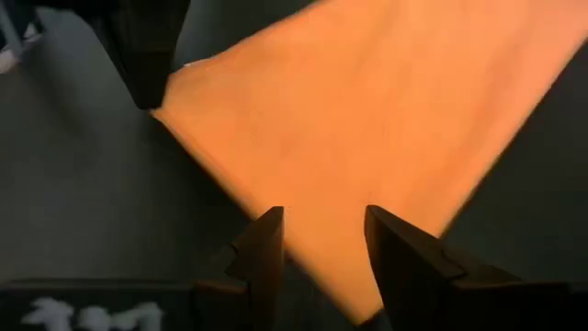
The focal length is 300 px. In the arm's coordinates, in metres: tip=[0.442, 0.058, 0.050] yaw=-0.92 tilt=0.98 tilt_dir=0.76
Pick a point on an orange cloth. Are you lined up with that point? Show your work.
Orange cloth: at (360, 109)
Going straight down, the gripper lands at: (333, 259)
Offset right in the picture ≈ 0.025 m
Offset up in the picture ≈ 0.097 m
Picture right, in the arm's axes = (cos(yaw), sin(yaw)) = (cos(-0.92), sin(-0.92)) = (0.606, -0.796)
Picture up, in the arm's axes = (-sin(yaw), cos(yaw)) = (0.796, 0.606)
Move = offset right * picture right + offset up * picture up = 0.025 * (0.606, -0.796) + 0.097 * (0.796, 0.606) = (0.092, 0.039) m
Target = tip + move = (0.442, 0.058) + (0.092, 0.039) = (0.534, 0.097) m
Length of the move = sqrt(0.092^2 + 0.039^2) = 0.100 m
Lined up (within 0.02 m)? 0.100 >= 0.02, so no
